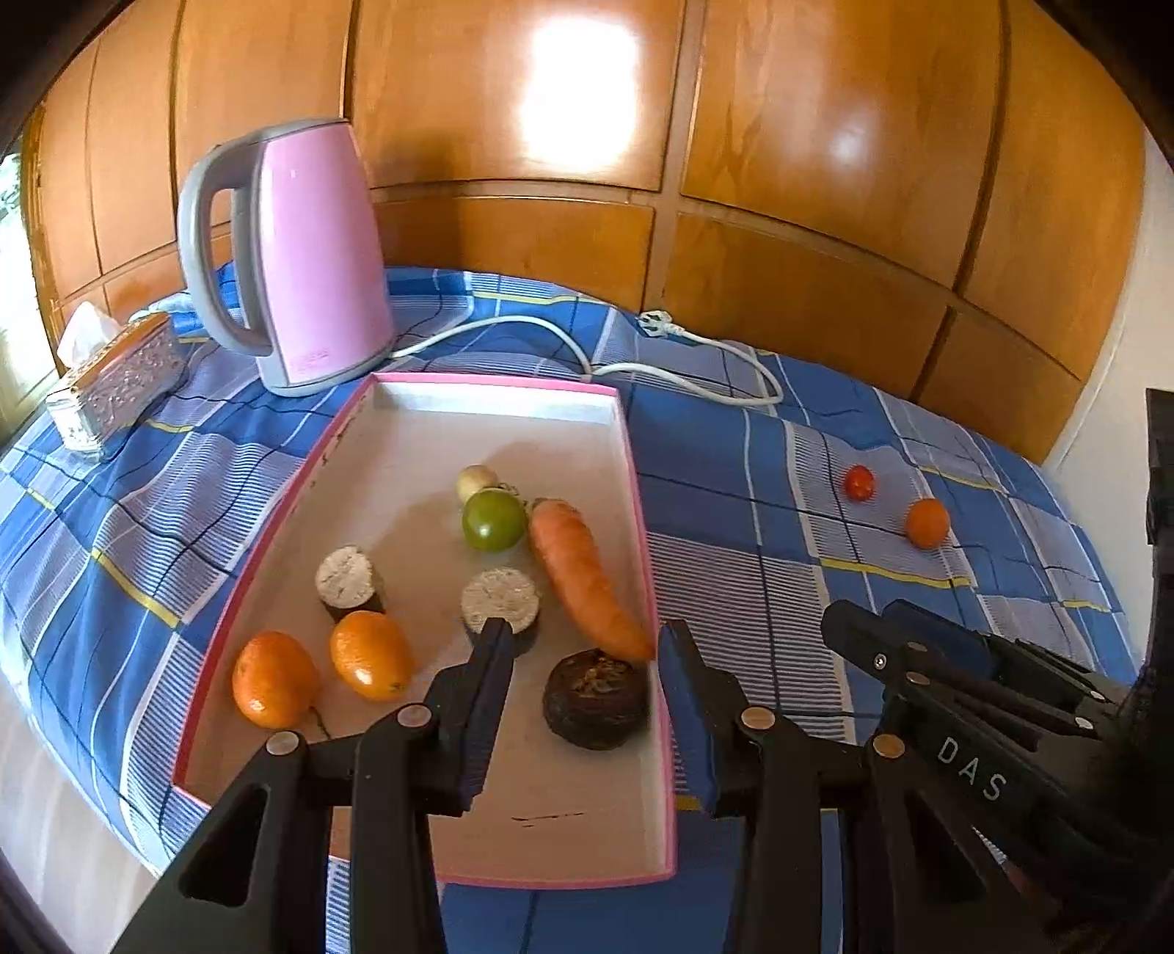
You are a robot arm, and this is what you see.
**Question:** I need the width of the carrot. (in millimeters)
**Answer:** 22 millimeters

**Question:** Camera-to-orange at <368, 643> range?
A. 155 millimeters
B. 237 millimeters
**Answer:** A

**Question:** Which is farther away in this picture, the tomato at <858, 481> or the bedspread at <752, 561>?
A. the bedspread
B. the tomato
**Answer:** B

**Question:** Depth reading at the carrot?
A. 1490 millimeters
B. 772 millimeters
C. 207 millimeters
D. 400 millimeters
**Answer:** C

